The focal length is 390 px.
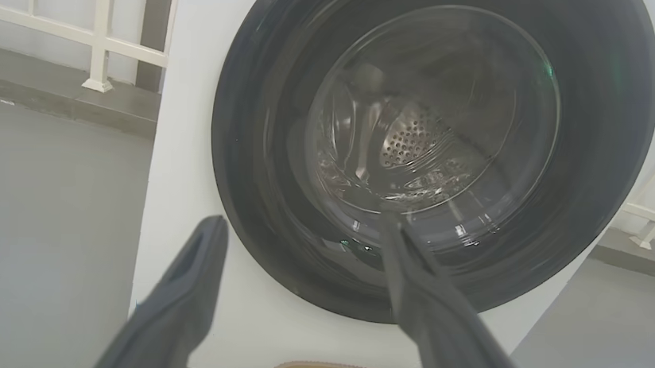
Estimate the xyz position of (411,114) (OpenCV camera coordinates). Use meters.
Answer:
(0.099, -0.082, 0.469)

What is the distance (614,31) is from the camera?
0.378 meters

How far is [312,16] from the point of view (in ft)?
1.169

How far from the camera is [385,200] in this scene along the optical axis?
1.701 ft

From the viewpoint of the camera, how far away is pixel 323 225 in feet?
1.567

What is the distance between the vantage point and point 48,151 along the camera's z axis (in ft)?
3.230

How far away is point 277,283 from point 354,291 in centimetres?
10.2

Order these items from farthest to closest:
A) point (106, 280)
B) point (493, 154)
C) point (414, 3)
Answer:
point (106, 280), point (493, 154), point (414, 3)

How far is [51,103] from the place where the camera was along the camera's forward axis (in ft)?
3.723

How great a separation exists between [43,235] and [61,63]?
0.823m

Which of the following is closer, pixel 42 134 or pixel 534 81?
pixel 534 81

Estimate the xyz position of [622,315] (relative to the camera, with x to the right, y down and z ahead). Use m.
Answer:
(0.926, 0.413, 1.236)

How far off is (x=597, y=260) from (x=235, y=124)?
65.85 inches

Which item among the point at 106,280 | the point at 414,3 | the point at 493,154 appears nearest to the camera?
the point at 414,3

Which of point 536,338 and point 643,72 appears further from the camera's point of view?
point 536,338

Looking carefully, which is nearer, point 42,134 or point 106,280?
point 106,280

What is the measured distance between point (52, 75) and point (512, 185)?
1370 millimetres

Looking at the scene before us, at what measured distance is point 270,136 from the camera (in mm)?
410

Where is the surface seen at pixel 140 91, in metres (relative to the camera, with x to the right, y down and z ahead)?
(-0.642, -0.317, 1.318)

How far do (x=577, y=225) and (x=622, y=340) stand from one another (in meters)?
0.910

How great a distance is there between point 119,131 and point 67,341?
2.576ft

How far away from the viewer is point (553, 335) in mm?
1020

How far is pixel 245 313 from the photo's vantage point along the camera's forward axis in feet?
1.751
